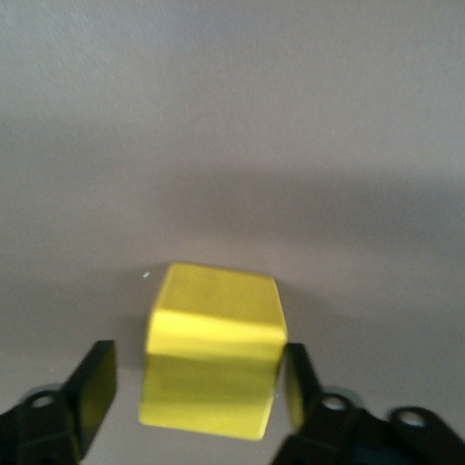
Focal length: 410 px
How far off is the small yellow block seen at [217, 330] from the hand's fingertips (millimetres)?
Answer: 23 mm
